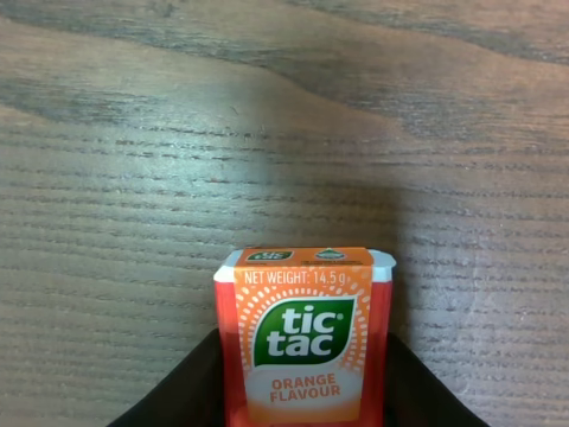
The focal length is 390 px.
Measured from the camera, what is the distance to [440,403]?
0.199 feet

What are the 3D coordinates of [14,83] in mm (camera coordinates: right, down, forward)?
(-60, -29, 88)

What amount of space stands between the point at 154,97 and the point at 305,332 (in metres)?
0.061

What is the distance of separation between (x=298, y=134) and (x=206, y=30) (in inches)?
1.20

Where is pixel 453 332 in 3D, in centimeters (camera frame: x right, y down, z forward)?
(4.4, 3.1, 9.7)

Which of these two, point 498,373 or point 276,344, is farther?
point 498,373

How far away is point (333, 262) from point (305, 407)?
31 millimetres

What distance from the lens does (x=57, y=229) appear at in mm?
93

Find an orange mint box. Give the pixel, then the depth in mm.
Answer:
[305,332], 77 mm

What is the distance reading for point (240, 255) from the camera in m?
0.086

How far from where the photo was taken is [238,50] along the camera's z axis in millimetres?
86

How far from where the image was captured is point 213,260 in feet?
0.308

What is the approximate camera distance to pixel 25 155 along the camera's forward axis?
90mm

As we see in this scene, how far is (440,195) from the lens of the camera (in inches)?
3.60

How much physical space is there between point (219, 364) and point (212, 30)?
7.4 centimetres

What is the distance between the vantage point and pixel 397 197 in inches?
3.61
